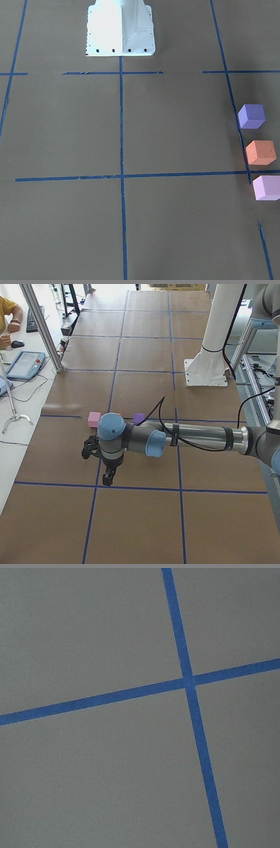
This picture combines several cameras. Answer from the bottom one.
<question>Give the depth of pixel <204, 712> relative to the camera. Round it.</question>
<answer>34 centimetres from the camera.</answer>
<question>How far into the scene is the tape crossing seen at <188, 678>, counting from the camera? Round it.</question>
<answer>Close to 35 centimetres.</answer>
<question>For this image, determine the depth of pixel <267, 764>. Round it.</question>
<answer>Roughly 33 centimetres from the viewpoint.</answer>
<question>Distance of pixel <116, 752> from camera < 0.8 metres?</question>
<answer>Yes.</answer>
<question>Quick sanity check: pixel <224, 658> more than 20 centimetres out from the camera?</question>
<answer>Yes.</answer>
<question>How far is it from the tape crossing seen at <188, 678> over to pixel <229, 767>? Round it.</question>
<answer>roughly 9 centimetres</answer>
